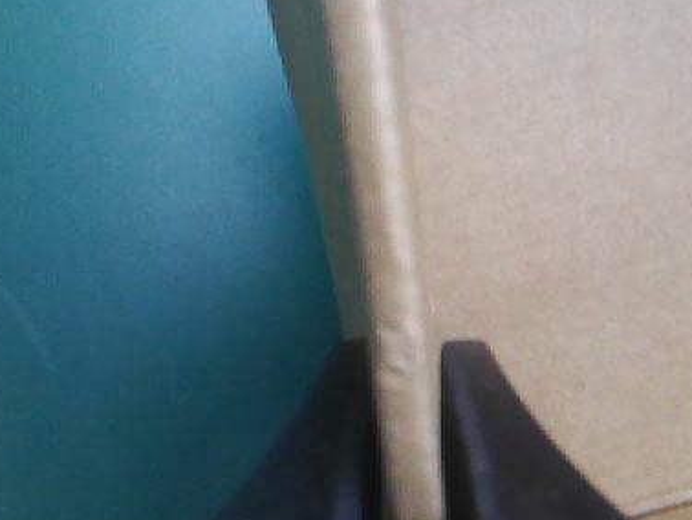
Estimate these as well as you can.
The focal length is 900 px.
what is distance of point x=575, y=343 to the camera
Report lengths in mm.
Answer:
179 millimeters
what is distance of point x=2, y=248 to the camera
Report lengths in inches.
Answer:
11.0 inches
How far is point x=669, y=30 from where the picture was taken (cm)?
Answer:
15.8 centimeters
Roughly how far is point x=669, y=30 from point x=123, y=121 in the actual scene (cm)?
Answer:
17.9 centimeters
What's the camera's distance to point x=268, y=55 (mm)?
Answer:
289 millimeters
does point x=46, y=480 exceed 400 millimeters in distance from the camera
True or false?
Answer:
false
